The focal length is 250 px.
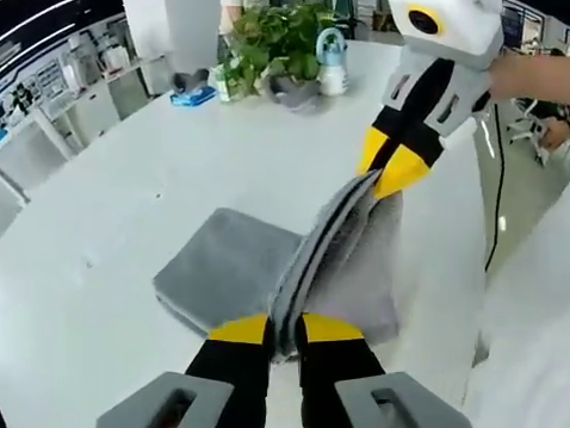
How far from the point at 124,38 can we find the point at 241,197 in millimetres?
6349

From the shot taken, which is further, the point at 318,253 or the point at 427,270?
the point at 427,270

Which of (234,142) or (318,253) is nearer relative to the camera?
(318,253)

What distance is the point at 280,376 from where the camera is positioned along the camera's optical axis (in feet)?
0.78

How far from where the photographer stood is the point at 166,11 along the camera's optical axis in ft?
6.77

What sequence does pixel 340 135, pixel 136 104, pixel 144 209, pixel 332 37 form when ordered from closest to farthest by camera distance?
pixel 144 209 < pixel 340 135 < pixel 332 37 < pixel 136 104

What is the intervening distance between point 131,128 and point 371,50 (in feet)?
4.25

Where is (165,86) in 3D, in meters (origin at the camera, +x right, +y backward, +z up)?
(-1.705, -2.924, 1.754)

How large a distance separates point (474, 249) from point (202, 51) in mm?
3618

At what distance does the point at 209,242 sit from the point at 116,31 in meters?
6.66

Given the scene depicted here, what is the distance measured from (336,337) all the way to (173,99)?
0.97 metres

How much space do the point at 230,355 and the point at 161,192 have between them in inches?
18.56

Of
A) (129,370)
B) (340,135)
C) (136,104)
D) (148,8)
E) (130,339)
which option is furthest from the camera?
(136,104)

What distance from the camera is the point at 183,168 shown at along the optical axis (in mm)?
521

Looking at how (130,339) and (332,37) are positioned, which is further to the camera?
(332,37)

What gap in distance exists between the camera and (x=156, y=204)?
451mm

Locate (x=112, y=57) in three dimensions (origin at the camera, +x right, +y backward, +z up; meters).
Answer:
(-2.182, -2.131, 1.886)

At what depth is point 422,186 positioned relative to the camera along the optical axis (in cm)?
40.3

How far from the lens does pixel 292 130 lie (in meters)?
0.57

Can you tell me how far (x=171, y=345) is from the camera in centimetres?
26.8

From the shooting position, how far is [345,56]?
2.110ft

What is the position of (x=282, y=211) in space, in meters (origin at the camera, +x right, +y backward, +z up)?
(-0.005, -0.401, 0.004)

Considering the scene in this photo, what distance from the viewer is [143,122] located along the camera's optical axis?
0.76 metres
